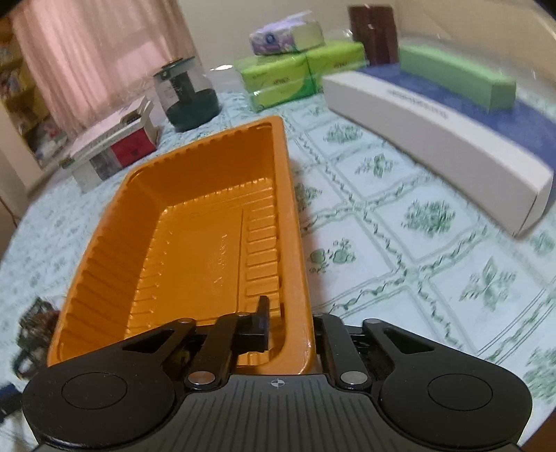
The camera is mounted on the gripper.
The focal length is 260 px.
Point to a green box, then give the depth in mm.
(455, 77), 231 mm
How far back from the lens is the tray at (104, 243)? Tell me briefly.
The tray at (104, 243) has a depth from the camera of 196 mm.
